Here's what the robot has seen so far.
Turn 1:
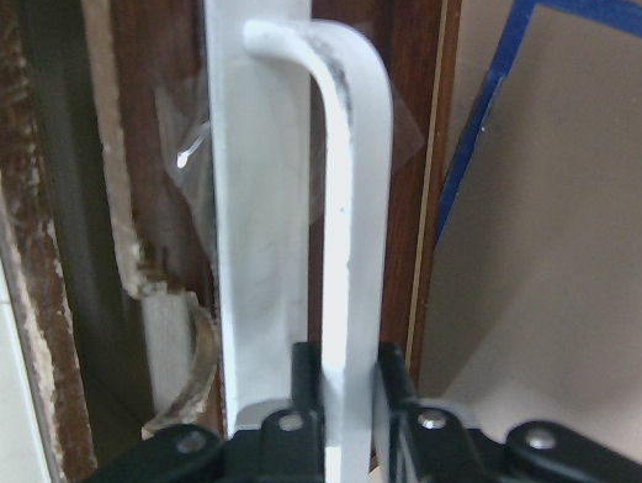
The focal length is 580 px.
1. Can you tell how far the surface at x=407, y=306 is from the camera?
around 31.1 centimetres
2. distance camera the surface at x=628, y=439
around 27.0 centimetres
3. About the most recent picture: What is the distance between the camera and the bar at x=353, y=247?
around 11.8 centimetres
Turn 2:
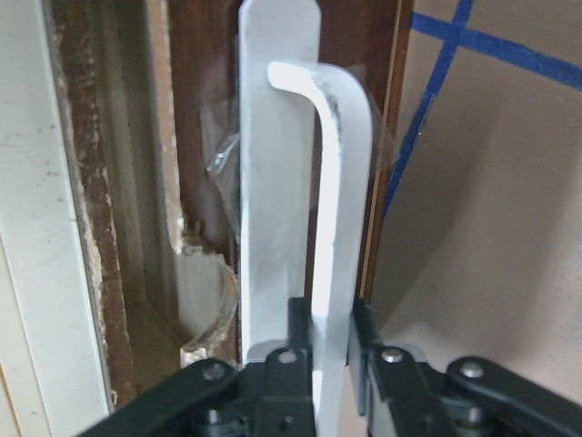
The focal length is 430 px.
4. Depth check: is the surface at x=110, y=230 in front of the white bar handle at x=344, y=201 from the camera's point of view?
no
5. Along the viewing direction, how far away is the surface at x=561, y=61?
around 21.3 centimetres
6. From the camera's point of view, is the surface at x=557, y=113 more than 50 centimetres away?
no
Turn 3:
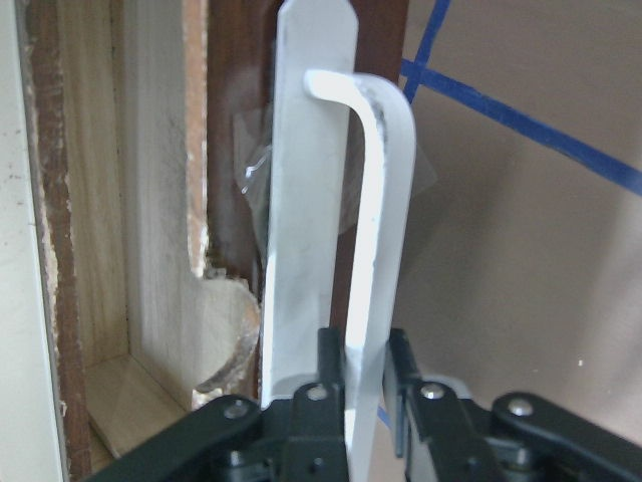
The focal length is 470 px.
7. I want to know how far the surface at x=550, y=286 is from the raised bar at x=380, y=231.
around 17.6 centimetres
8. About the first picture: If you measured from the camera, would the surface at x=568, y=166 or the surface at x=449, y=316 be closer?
the surface at x=568, y=166
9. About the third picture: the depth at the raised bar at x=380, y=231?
around 11.9 centimetres
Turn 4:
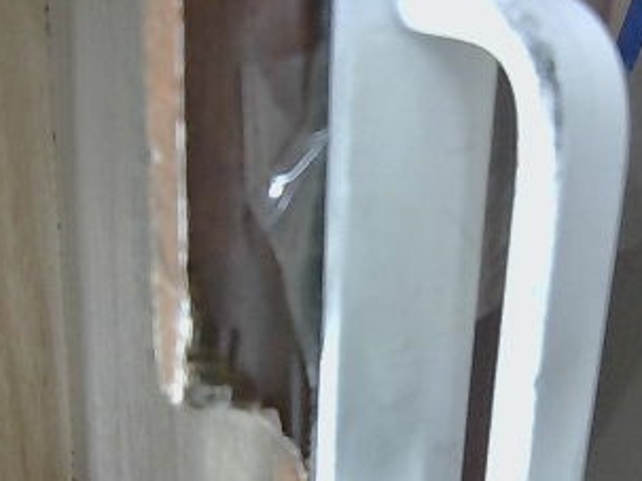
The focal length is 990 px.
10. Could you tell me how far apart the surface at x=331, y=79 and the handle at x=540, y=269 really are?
around 3.6 centimetres
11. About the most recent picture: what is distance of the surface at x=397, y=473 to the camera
around 14.8 centimetres
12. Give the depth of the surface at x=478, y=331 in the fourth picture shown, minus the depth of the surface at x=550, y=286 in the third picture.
-10.8 centimetres
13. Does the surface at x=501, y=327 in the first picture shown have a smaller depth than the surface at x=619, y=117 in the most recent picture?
no
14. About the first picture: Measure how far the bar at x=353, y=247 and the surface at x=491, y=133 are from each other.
around 17.7 centimetres
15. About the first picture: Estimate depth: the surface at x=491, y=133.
around 27.0 centimetres
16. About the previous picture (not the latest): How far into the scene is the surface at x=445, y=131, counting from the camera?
around 28.6 centimetres
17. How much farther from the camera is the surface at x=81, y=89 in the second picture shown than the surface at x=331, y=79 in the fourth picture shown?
3.1 centimetres
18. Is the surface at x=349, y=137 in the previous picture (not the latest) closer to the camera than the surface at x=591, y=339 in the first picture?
yes
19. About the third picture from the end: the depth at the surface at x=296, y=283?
around 15.9 centimetres
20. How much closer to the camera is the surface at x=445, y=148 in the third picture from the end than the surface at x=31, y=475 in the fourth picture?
12.0 centimetres
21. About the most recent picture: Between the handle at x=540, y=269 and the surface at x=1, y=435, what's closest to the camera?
the handle at x=540, y=269
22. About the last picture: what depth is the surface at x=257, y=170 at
around 12.7 centimetres
